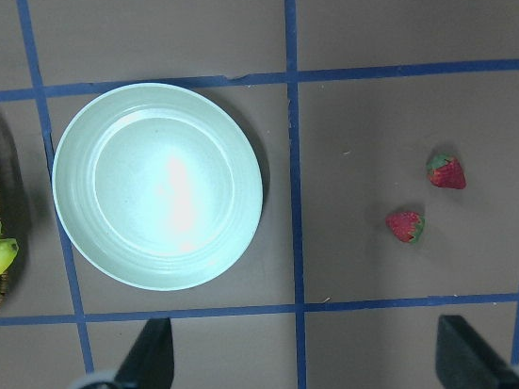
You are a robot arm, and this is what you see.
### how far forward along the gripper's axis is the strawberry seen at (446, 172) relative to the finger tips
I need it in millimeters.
Roughly 262 millimeters.

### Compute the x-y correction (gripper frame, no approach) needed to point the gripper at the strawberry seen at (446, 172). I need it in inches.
Move the gripper 6 inches to the right and 1 inch up.

